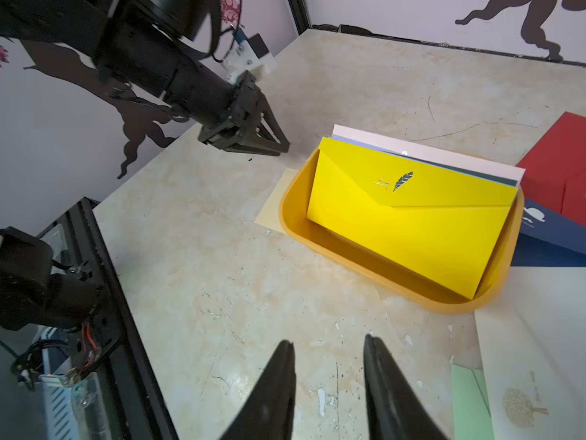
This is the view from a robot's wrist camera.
If the white envelope seen at (438, 156) tows the navy envelope seen at (556, 243) behind it, which way is the pair heading in the image, left or right?
Answer: left
Suppose the frame were flipped horizontally; would the yellow envelope seen at (426, 214) then be rightward of the navy envelope seen at (556, 243)?
Answer: yes
After a horizontal flip (left swapped with right), which half of the image would the white envelope seen at (438, 156) be in, right or left?
Answer: left
Would it be wrong to say the yellow envelope seen at (426, 214) is in the right half of the picture?
Answer: no
